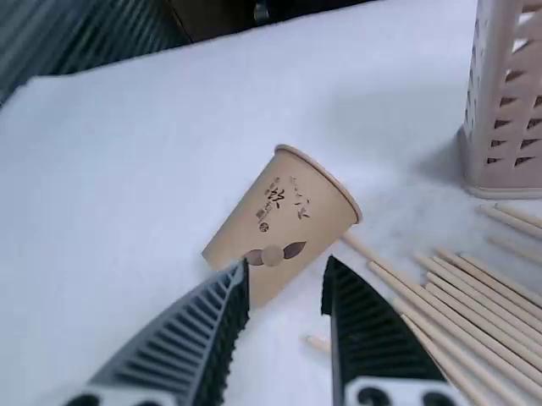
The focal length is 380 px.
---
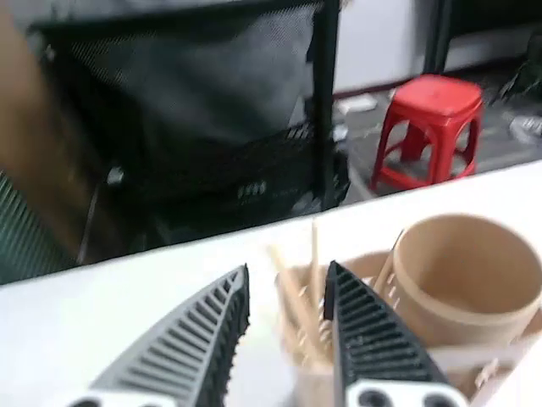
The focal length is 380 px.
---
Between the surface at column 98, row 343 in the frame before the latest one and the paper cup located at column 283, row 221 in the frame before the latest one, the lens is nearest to the paper cup located at column 283, row 221 in the frame before the latest one.
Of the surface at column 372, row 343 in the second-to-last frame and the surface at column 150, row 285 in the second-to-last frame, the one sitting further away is the surface at column 150, row 285 in the second-to-last frame.
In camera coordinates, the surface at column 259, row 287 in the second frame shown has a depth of 39 centimetres.
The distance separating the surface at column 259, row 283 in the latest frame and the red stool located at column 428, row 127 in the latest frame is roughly 114 centimetres.
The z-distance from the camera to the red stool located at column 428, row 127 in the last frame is 132 centimetres.
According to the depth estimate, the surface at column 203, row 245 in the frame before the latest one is 27 centimetres from the camera.
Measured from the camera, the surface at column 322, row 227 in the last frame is 44 centimetres away.
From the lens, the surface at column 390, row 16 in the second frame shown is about 212 centimetres away.
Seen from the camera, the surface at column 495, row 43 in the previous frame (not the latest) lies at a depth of 17 centimetres.
